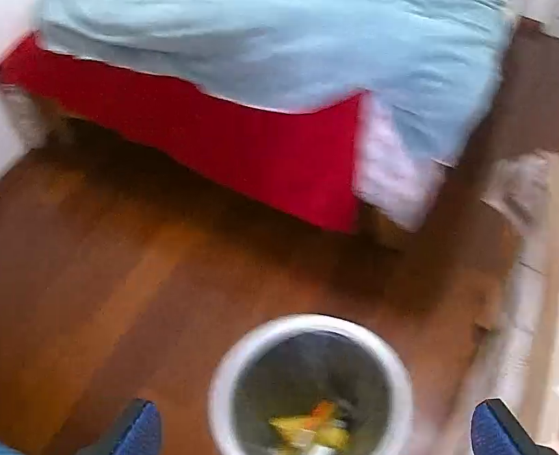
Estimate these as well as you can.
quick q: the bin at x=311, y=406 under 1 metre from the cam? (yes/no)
Yes.
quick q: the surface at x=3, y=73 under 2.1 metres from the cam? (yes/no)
Yes.
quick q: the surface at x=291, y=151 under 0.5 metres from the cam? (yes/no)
No.
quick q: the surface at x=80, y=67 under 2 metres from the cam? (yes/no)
Yes.
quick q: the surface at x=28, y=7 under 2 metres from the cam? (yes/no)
Yes.
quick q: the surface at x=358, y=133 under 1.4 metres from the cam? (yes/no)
Yes.
